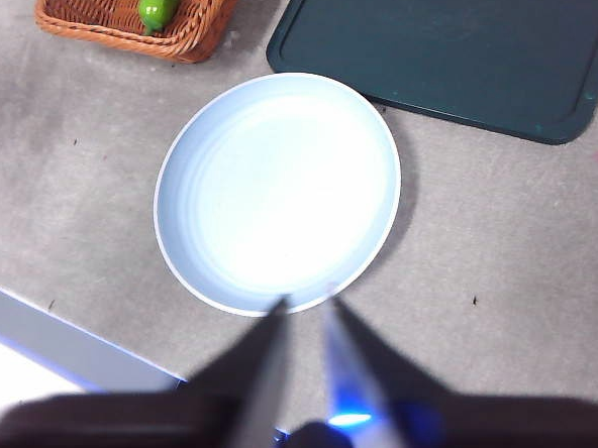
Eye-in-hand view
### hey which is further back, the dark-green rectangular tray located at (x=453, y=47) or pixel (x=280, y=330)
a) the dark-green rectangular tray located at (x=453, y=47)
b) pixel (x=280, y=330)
a) the dark-green rectangular tray located at (x=453, y=47)

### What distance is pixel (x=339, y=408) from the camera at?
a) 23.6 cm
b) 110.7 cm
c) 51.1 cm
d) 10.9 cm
d) 10.9 cm

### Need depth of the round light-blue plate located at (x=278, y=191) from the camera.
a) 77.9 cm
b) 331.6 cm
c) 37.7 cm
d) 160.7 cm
c) 37.7 cm

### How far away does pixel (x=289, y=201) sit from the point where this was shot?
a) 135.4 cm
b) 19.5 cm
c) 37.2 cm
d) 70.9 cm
c) 37.2 cm

